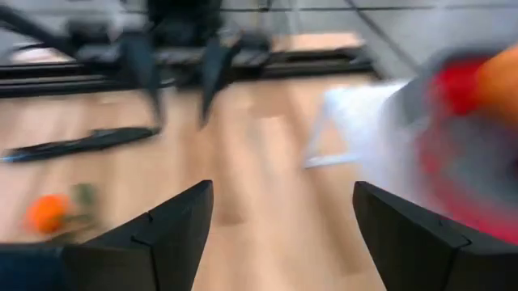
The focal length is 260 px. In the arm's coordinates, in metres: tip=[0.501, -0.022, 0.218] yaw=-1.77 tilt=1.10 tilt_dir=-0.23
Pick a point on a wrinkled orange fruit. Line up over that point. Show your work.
Wrinkled orange fruit: pixel (47, 211)
Where the gripper would land: below the picture
Error right in the picture ≈ -0.235 m
Error up in the picture ≈ 0.080 m
Picture right, in the arm's axes = (cos(yaw), sin(yaw)) = (cos(-1.77), sin(-1.77)) = (-0.198, -0.980)
Picture up, in the arm's axes = (-sin(yaw), cos(yaw)) = (0.980, -0.198)
Move = error right × picture right + error up × picture up = -0.235 × (-0.198, -0.980) + 0.080 × (0.980, -0.198) = (0.125, 0.214) m
Target = tip + move = (0.501, -0.022) + (0.125, 0.214) = (0.626, 0.192) m
Length of the move = √(0.125² + 0.214²) = 0.248 m
Already lined up (within 0.02 m)? 0.248 ≥ 0.02, so no
